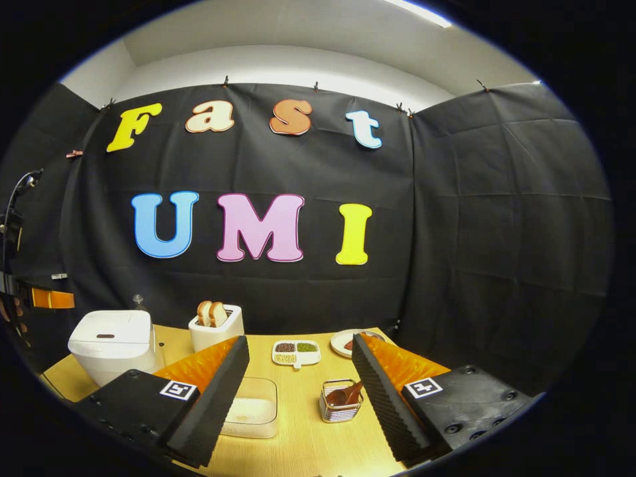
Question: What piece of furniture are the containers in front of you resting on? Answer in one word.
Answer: Table

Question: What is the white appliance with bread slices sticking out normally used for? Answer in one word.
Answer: Toasting

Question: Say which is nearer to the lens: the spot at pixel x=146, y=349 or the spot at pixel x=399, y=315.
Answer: spot at pixel x=146, y=349

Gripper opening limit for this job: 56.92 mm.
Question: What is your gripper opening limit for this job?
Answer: 56.92 mm

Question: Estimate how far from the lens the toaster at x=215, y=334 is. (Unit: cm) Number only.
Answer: 47.9

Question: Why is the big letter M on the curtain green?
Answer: The letter M is not green; it is pinkish purple.

